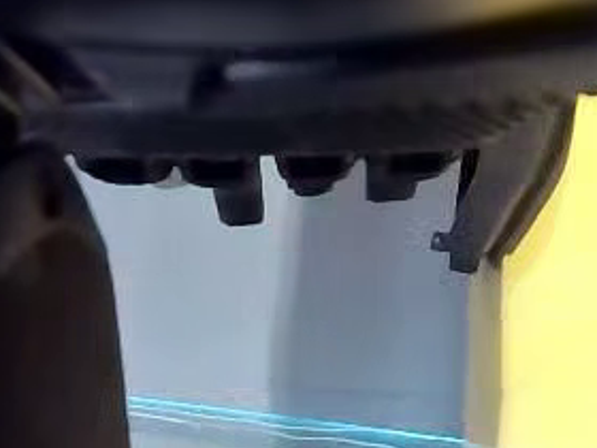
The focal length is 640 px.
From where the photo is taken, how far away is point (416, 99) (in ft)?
0.214

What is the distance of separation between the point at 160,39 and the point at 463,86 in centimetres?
2.9

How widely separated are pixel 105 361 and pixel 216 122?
33 mm

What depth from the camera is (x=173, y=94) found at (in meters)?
0.061

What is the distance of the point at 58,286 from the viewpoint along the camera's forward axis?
2.49 inches

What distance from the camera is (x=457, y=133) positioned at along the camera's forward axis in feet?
0.243

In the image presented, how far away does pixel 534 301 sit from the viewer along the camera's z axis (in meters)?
0.156

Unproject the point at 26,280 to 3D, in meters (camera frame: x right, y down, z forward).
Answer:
(-0.026, 0.005, 0.058)

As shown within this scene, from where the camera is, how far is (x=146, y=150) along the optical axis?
7.0 centimetres

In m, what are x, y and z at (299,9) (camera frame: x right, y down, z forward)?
(0.000, -0.017, 0.055)

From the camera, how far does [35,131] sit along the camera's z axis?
6.2cm

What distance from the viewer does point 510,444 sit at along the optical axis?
0.164m

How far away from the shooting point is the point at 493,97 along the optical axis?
6.7 cm

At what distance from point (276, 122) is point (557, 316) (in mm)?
107

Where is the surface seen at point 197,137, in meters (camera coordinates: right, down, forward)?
(-0.011, -0.009, 0.068)
